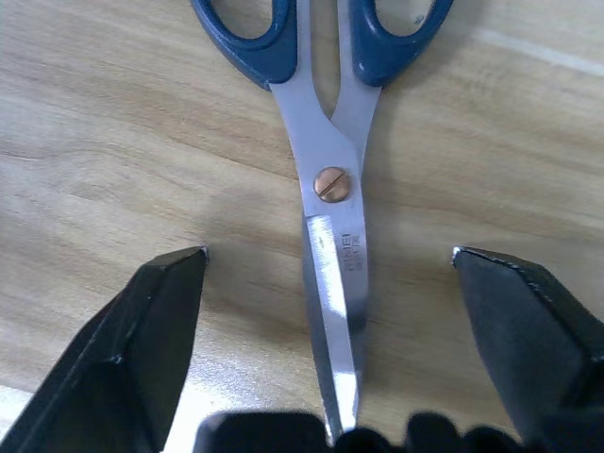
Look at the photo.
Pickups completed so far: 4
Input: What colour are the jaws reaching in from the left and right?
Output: Black
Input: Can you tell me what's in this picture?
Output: A pair of scissors with blue handles lies on a light wood-grain surface between two dark gripper fingers.
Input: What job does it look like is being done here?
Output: Seemingly picking up scissors
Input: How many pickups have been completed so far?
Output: 4 pickups
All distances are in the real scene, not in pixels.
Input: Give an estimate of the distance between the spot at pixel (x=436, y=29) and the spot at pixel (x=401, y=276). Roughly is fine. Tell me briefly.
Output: approx 7 cm
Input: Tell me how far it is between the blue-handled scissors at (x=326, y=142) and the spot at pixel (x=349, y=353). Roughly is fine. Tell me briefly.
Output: 6 cm or so.
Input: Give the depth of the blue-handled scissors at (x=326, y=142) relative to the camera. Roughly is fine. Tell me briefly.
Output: Roughly 10 cm from the viewpoint.
